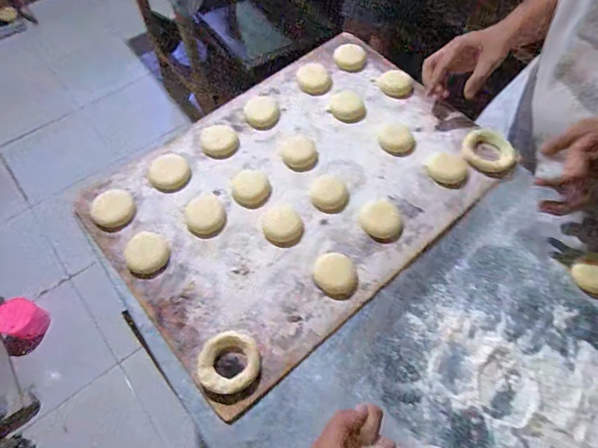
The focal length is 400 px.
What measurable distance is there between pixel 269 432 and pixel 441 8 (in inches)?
63.14

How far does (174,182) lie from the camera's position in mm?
640

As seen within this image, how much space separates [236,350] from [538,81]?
665mm

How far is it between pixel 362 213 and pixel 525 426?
33.5 centimetres

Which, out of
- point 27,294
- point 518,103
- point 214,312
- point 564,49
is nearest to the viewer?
point 214,312

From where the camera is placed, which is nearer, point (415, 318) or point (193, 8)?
point (415, 318)

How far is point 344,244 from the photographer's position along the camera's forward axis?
1.925 feet

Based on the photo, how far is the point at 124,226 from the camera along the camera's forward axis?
0.60 meters

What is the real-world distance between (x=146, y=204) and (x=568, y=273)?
0.62 metres

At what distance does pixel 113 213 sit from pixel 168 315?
18.4cm

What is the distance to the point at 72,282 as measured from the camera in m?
1.48

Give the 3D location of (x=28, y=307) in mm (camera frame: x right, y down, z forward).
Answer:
(-924, 284, 1382)

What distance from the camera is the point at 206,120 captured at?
2.288 ft

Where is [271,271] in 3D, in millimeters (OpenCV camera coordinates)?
(-39, 66, 567)

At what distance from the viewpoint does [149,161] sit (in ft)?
2.18

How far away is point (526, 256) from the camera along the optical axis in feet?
1.94

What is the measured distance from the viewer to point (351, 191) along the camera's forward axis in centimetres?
63.2

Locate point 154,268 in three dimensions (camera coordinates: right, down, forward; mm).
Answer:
(-203, 63, 568)

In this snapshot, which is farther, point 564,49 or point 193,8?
point 193,8

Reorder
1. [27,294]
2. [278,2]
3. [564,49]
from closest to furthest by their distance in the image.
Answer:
[564,49], [27,294], [278,2]

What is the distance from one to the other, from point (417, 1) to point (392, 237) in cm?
129.6

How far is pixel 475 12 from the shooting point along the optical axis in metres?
1.53

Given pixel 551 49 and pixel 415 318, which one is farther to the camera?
pixel 551 49
